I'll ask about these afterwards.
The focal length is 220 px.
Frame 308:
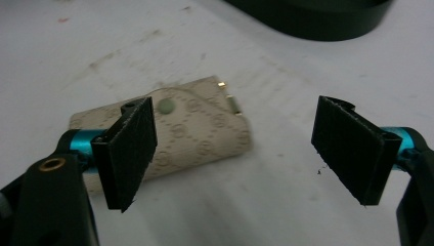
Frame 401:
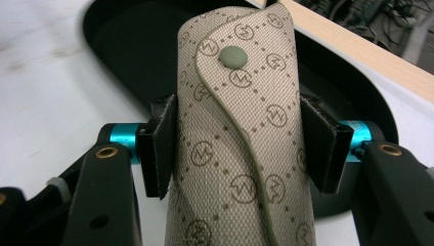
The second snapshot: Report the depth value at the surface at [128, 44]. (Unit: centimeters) It's about 22.6 cm away.
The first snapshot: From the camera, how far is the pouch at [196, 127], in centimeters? Looks like 14.0 cm.
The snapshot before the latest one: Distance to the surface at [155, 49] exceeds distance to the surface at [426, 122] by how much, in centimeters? The surface at [155, 49] sits 4.5 cm further back.
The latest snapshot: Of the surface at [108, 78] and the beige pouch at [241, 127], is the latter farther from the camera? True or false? false
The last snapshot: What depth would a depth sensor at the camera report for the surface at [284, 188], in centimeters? It's 8.0 cm away.
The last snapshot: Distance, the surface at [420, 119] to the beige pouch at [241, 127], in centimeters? roughly 20.8 cm
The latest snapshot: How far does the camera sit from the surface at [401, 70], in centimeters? 23.0 cm or so.
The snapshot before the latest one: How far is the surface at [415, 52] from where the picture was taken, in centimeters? Approximately 20.2 cm.
